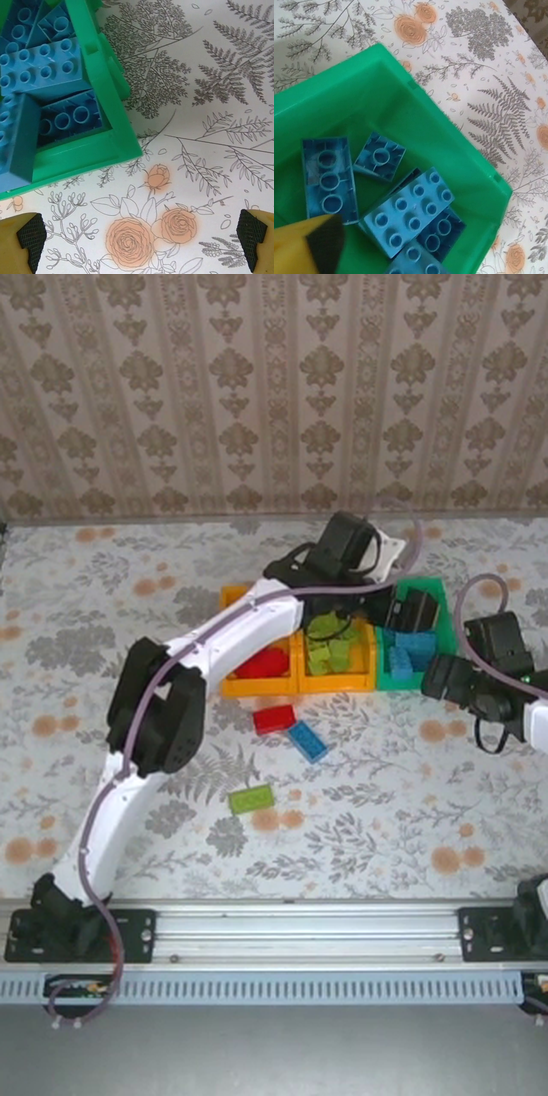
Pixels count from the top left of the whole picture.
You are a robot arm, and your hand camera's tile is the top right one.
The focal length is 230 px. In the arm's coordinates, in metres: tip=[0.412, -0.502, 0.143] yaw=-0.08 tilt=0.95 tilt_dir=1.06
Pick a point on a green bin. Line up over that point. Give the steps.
Green bin: pixel (402, 111)
Spot straight below the gripper: (397, 227)
Error right in the picture ≈ -0.006 m (measured in the arm's xy plane; from this camera angle, the point appears right of the landing spot)
Error up in the picture ≈ 0.078 m
Picture right, in the arm's axes = (cos(yaw), sin(yaw)) = (cos(-0.08), sin(-0.08)) = (0.997, -0.080)
Picture up, in the arm's axes = (-sin(yaw), cos(yaw)) = (0.080, 0.997)
Move = error right · picture right + error up · picture up = -0.006 · (0.997, -0.080) + 0.078 · (0.080, 0.997) = (0.000, 0.078) m
Target = tip + move = (0.412, -0.502) + (0.000, 0.078) = (0.412, -0.424) m
Distance to move = √(0.000² + 0.078²) = 0.078 m
Lined up before the move (within 0.02 m)? 0.078 ≥ 0.02, so no
